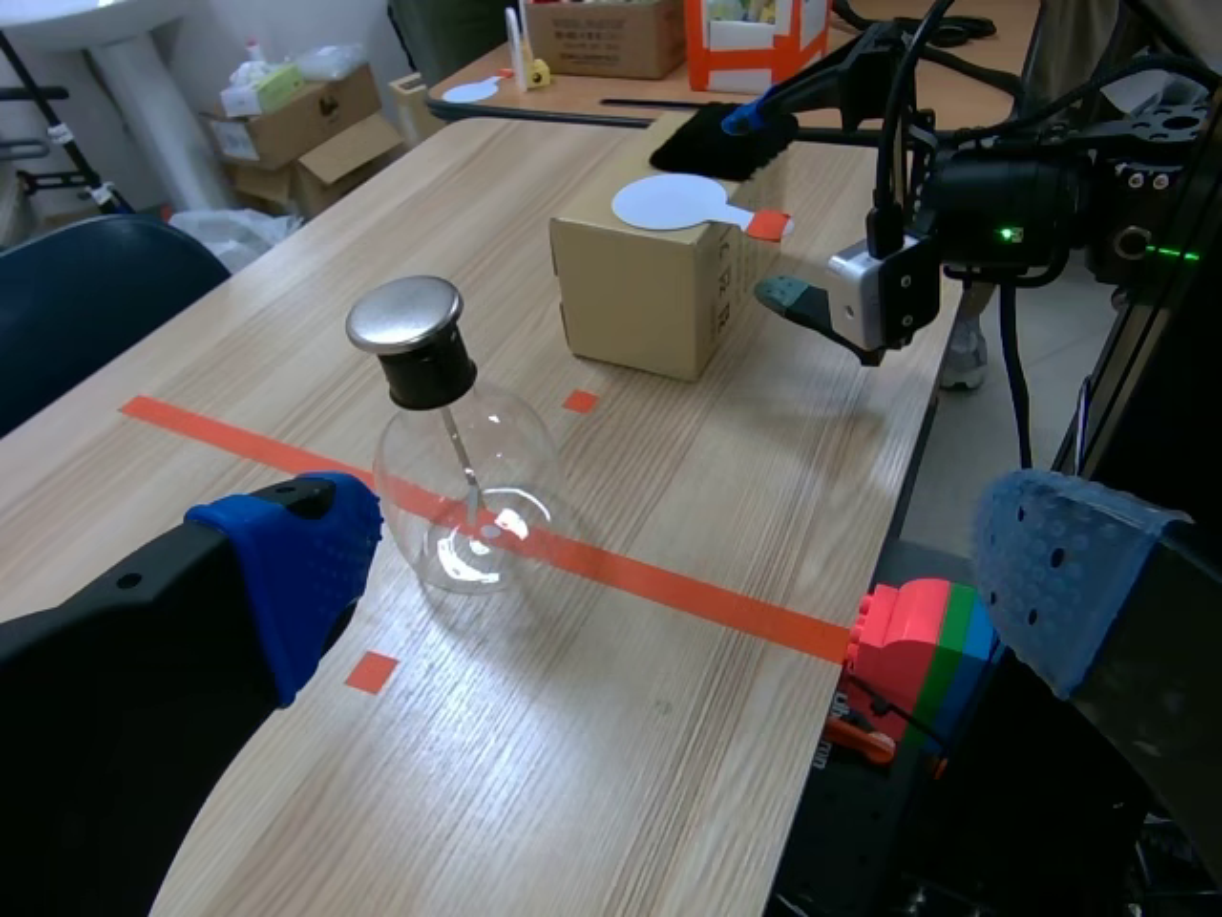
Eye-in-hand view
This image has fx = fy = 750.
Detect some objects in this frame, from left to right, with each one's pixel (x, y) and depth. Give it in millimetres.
- dark blue chair: [73, 298]; 609 mm
- black tripod: [105, 195]; 1703 mm
- white pedestal sink: [115, 33]; 1893 mm
- white plastic bag: [237, 239]; 1999 mm
- brown cardboard box: [317, 113]; 2127 mm
- white plastic bag: [323, 63]; 2158 mm
- brown cardboard box: [333, 169]; 2138 mm
- brown cardboard box: [417, 123]; 2040 mm
- clear glass bottle: [468, 480]; 356 mm
- white paper disc: [485, 88]; 932 mm
- brown cardboard box: [642, 39]; 862 mm
- brown cardboard box: [661, 302]; 463 mm
- white paper disc: [667, 201]; 459 mm
- black brush: [701, 146]; 495 mm
- orange and white box: [745, 46]; 792 mm

